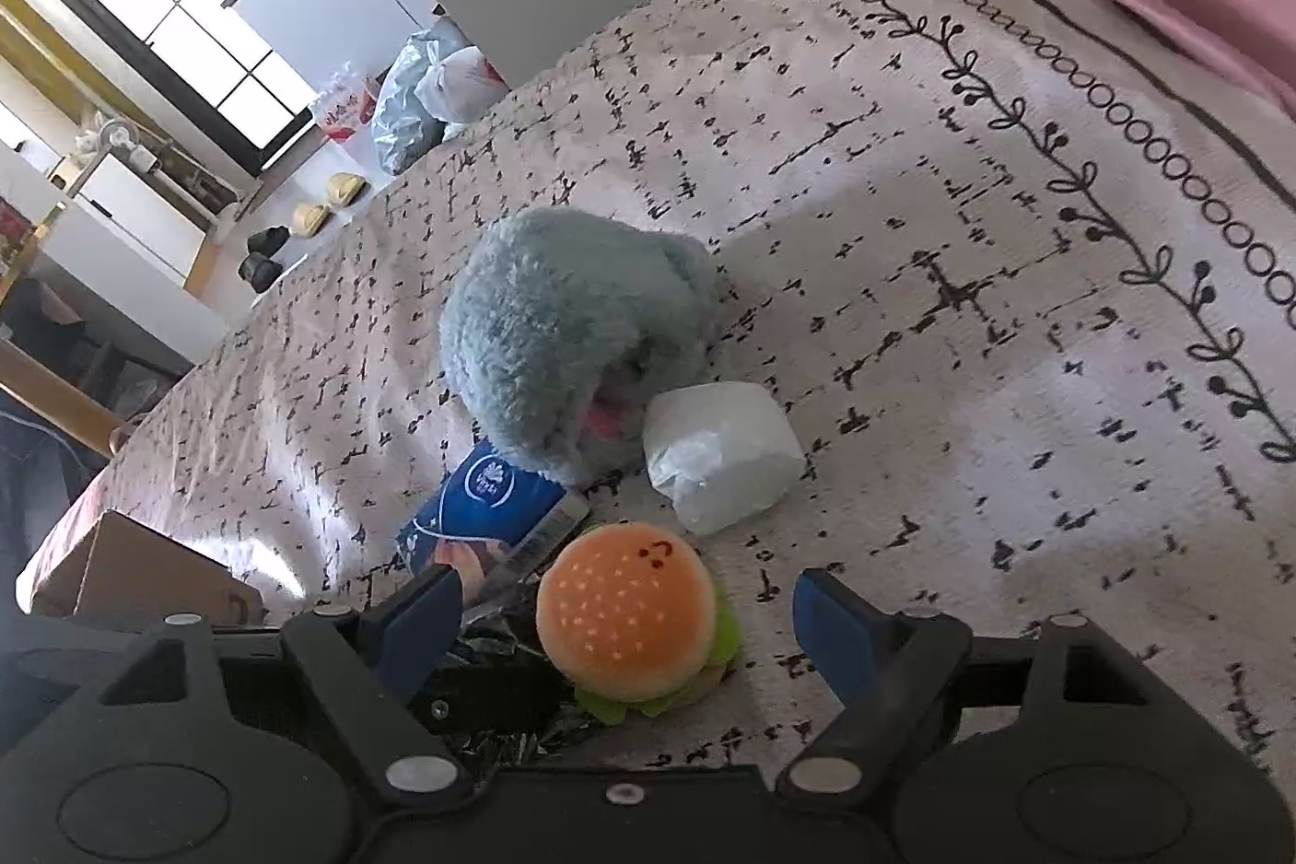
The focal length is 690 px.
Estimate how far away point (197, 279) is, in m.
2.44
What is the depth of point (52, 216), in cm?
75.5
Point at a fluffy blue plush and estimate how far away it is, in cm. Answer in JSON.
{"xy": [572, 317], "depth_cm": 20.0}
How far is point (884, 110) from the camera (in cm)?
24.5
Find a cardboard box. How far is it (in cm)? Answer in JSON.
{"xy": [122, 578], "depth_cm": 24.5}
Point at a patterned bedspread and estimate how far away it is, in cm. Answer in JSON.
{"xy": [1033, 275], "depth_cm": 18.3}
